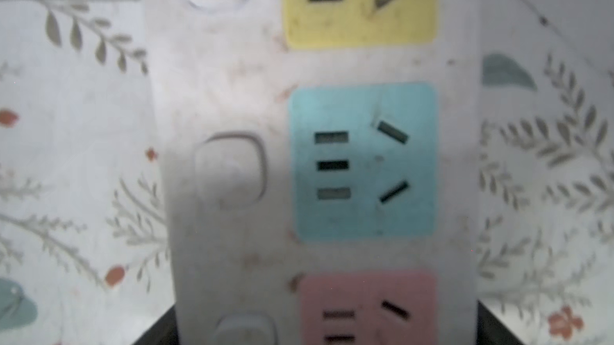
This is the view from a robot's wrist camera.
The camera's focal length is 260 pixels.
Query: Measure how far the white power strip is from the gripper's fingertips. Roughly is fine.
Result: 3 inches
